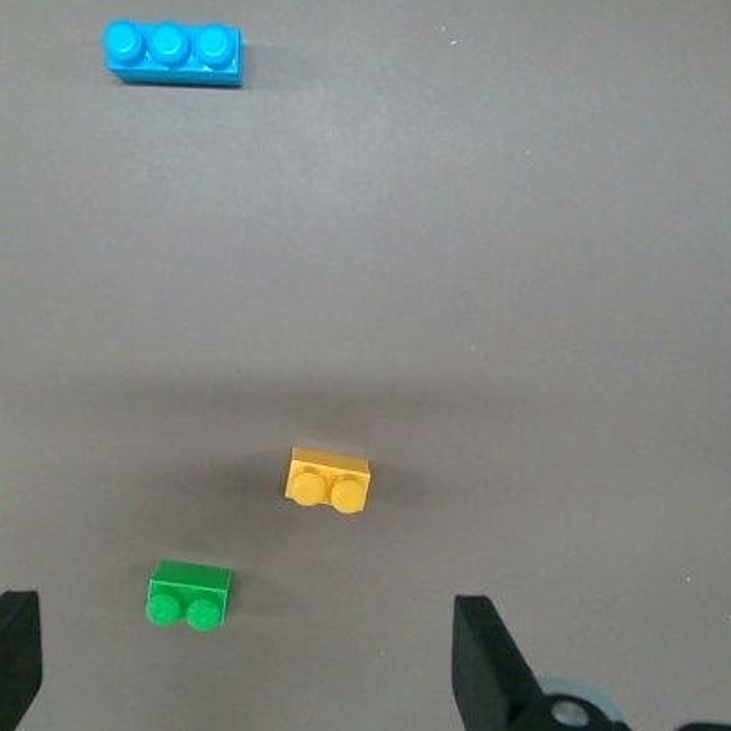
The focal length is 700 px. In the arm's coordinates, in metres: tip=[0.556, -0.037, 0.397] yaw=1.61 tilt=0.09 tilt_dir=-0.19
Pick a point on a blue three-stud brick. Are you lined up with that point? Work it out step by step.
Blue three-stud brick: at (170, 53)
Going straight down, the gripper lands at: (292, 335)
Error right in the image ≈ -0.080 m
Error up in the image ≈ 0.207 m
Image right, in the arm's axes = (cos(yaw), sin(yaw)) = (cos(1.61), sin(1.61)) = (-0.039, 0.999)
Image up, in the arm's axes = (-sin(yaw), cos(yaw)) = (-0.999, -0.039)
Move = error right × image right + error up × image up = -0.080 × (-0.039, 0.999) + 0.207 × (-0.999, -0.039) = (-0.204, -0.088) m
Goal = tip + move = (0.556, -0.037) + (-0.204, -0.088) = (0.352, -0.125) m
Length of the move = √((-0.204)² + (-0.088)²) = 0.222 m
Lined up (within 0.02 m)? 0.222 ≥ 0.02, so no
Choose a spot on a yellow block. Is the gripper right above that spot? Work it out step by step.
Yellow block: at (322, 477)
Going straight down, the gripper lands at: (292, 335)
Error right in the image ≈ 0.023 m
Error up in the image ≈ -0.104 m
Image right, in the arm's axes = (cos(yaw), sin(yaw)) = (cos(1.61), sin(1.61)) = (-0.039, 0.999)
Image up, in the arm's axes = (-sin(yaw), cos(yaw)) = (-0.999, -0.039)
Move = error right × image right + error up × image up = 0.023 × (-0.039, 0.999) + (-0.104) × (-0.999, -0.039) = (0.103, 0.027) m
Goal = tip + move = (0.556, -0.037) + (0.103, 0.027) = (0.659, -0.010) m
Length of the move = √(0.103² + 0.027²) = 0.106 m
Lined up (within 0.02 m)? 0.106 ≥ 0.02, so no
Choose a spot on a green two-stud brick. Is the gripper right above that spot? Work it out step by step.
Green two-stud brick: at (186, 591)
Going straight down, the gripper lands at: (292, 335)
Error right in the image ≈ -0.086 m
Error up in the image ≈ -0.197 m
Image right, in the arm's axes = (cos(yaw), sin(yaw)) = (cos(1.61), sin(1.61)) = (-0.039, 0.999)
Image up, in the arm's axes = (-sin(yaw), cos(yaw)) = (-0.999, -0.039)
Move = error right × image right + error up × image up = -0.086 × (-0.039, 0.999) + (-0.197) × (-0.999, -0.039) = (0.200, -0.078) m
Goal = tip + move = (0.556, -0.037) + (0.200, -0.078) = (0.756, -0.115) m
Length of the move = √(0.200² + (-0.078)²) = 0.215 m
Lined up (within 0.02 m)? 0.215 ≥ 0.02, so no
